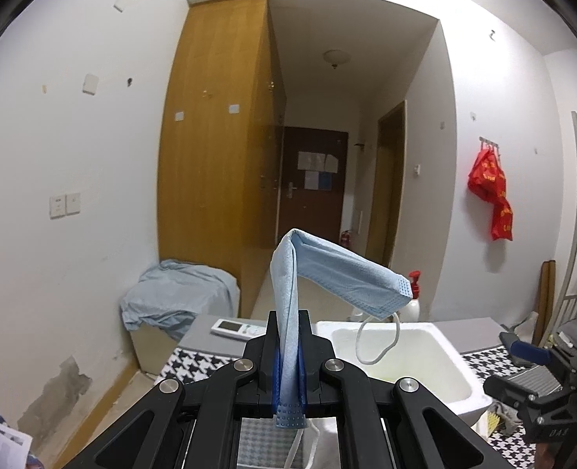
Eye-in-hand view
Q: If I drew a straight line from the spot at (119, 267) to the face mask near (325, 269), how long would it be?
A: Roughly 129.8 cm in a straight line.
Q: If I drew a straight line from the spot at (182, 243) to the spot at (180, 353), how long would it be?
A: Roughly 115.2 cm in a straight line.
Q: If I drew a straight line from the spot at (181, 391) to the spot at (475, 260), how long would it be?
A: Roughly 178.2 cm in a straight line.
Q: If I drew a straight line from the spot at (177, 106) to the spot at (240, 158), how long would it be?
A: Roughly 58.0 cm in a straight line.
Q: Range to the face mask near (325, 269)?
A: The camera is 11.9 cm from the face mask near (325, 269).
